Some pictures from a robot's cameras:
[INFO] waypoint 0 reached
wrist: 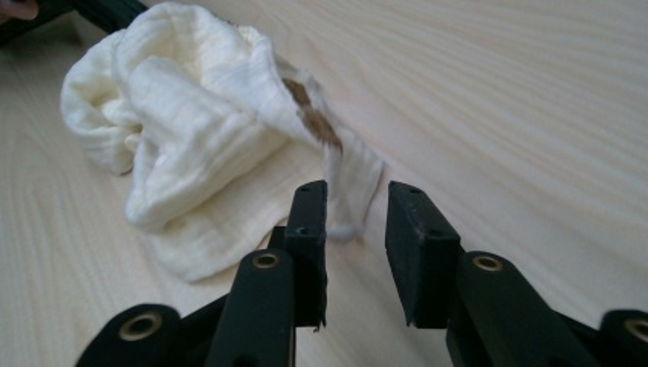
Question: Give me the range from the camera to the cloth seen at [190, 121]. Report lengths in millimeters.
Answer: 142 mm

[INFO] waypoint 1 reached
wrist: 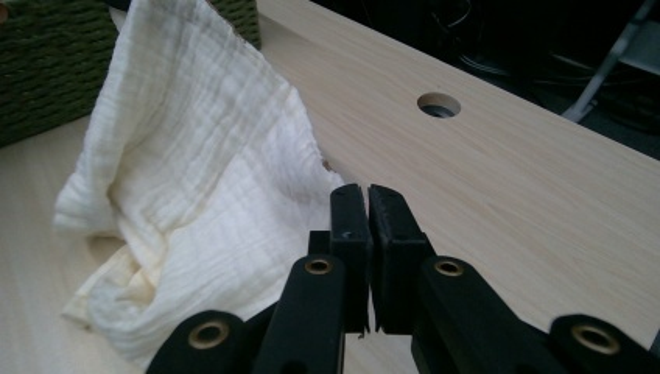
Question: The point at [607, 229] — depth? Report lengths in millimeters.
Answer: 277 mm

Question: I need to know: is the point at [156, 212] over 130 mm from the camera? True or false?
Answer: true

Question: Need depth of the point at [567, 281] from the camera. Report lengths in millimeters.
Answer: 247 mm

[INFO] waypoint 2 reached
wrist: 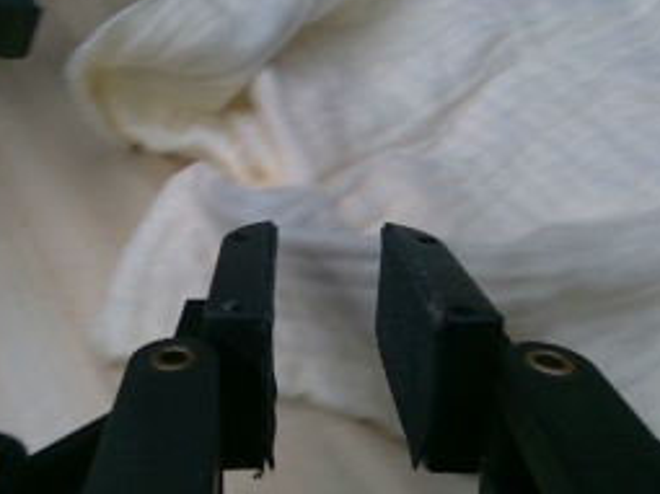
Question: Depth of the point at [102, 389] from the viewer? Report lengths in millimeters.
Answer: 156 mm

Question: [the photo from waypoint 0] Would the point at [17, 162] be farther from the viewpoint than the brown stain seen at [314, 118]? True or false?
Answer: true

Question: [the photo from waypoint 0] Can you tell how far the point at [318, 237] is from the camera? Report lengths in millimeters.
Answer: 72 mm

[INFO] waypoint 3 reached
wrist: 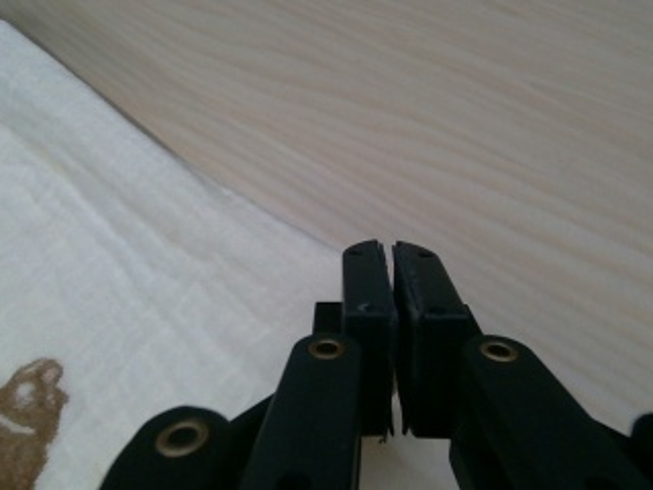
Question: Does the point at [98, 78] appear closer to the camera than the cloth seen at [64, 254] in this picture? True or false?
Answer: false

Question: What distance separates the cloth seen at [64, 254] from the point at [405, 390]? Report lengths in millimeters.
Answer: 146 mm

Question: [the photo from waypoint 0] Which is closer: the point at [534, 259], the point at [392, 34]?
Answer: the point at [534, 259]

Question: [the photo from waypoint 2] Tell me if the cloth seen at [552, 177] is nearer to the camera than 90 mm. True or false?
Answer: false

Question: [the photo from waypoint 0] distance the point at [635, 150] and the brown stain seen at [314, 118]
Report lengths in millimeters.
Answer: 143 mm

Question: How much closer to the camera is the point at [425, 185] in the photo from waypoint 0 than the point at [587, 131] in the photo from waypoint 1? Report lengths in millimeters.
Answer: 203 mm

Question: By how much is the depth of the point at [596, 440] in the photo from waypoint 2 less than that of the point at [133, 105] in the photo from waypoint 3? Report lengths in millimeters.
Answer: 162 mm

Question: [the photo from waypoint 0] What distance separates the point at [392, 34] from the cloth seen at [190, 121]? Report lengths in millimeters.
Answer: 142 mm

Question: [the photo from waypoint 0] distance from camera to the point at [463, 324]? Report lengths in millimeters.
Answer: 66 mm

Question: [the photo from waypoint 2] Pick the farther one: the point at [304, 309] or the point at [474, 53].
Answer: the point at [474, 53]

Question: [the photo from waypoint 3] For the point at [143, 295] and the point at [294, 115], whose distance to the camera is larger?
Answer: the point at [294, 115]

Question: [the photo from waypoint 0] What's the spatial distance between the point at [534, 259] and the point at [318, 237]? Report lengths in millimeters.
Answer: 103 mm

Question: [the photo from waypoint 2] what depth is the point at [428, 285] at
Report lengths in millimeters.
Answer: 80 mm

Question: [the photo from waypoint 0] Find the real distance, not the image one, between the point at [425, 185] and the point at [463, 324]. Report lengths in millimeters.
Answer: 94 mm

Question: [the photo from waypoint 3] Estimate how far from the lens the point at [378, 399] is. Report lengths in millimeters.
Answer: 76 mm

